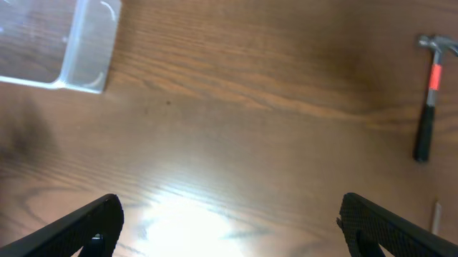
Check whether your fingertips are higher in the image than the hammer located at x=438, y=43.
No
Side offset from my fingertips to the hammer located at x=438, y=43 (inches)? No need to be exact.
Right: 12in
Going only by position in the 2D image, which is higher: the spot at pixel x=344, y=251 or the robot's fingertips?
The robot's fingertips
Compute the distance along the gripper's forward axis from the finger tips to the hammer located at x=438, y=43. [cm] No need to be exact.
29cm
